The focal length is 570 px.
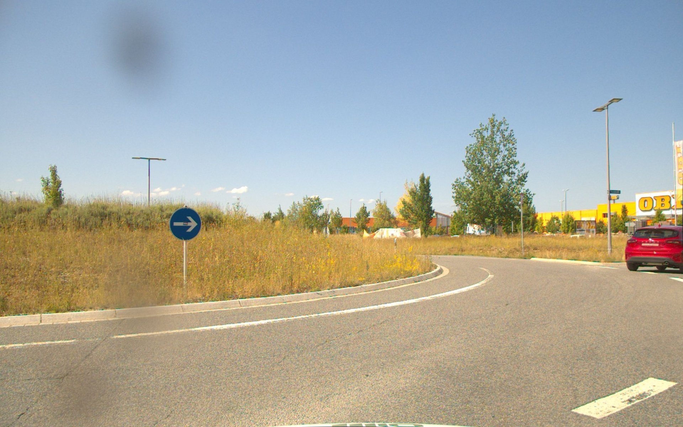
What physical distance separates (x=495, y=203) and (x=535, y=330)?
43339 millimetres

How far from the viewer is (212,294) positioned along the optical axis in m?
10.3

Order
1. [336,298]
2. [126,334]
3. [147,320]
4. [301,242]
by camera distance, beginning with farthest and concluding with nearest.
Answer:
[301,242] → [336,298] → [147,320] → [126,334]

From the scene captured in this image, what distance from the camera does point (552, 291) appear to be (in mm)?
11981

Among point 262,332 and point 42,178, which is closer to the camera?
point 262,332

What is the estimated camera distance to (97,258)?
39.5 ft

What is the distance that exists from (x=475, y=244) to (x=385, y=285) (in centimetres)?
2684

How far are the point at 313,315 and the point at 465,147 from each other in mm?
43810

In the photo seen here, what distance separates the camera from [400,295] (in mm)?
11283

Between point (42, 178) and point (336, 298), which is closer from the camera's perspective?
point (336, 298)

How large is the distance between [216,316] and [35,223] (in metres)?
7.51

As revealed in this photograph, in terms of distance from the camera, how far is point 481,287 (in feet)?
41.5

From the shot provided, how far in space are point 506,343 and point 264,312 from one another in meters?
3.92

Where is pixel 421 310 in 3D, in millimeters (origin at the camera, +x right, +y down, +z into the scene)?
(1222, 1573, 9460)

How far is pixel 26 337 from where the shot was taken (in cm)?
717

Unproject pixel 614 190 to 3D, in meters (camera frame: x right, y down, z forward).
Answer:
(12.52, -0.88, 26.88)

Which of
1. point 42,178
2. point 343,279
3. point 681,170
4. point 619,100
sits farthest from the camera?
point 681,170

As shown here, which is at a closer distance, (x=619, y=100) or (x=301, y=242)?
(x=301, y=242)

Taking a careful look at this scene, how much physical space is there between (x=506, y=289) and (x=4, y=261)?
33.9 ft

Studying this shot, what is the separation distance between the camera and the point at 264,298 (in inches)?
398

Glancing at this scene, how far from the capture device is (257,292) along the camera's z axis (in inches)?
417

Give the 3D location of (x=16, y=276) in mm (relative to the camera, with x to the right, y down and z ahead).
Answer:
(-6283, 1200, 10922)

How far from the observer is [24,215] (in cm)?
1518
